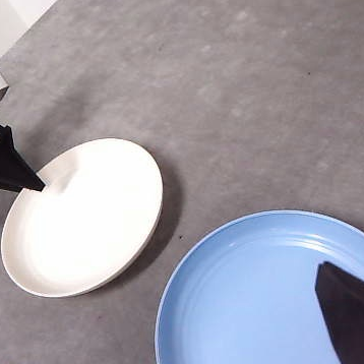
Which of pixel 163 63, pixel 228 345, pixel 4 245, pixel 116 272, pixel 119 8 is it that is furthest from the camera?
pixel 119 8

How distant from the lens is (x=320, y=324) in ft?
1.206

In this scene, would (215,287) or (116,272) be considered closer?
(215,287)

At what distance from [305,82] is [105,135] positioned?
25.2 centimetres

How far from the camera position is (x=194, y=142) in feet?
1.732

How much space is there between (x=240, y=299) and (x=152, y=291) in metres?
0.087

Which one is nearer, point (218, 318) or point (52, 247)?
point (218, 318)

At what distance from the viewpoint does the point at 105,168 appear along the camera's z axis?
540 mm

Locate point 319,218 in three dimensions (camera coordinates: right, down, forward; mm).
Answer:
(114, 31, 393)

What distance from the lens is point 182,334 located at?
1.280 ft

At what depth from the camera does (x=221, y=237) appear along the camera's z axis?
16.35 inches

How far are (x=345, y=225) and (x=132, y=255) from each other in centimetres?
19.1

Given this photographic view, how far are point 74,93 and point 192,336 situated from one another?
420mm

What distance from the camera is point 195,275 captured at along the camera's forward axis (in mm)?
411

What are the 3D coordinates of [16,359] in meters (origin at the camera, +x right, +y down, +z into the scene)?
(-0.163, 0.175, 0.448)

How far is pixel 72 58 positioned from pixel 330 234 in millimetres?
511

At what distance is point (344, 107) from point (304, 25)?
0.148m

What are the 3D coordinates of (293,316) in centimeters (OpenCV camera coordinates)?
(8.8, 10.7, 37.7)

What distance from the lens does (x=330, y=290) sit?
0.385 feet

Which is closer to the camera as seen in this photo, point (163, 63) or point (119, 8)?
point (163, 63)

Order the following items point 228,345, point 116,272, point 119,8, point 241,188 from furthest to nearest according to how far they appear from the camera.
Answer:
point 119,8 → point 241,188 → point 116,272 → point 228,345

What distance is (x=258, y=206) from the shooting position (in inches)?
17.74

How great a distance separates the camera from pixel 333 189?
1.425ft
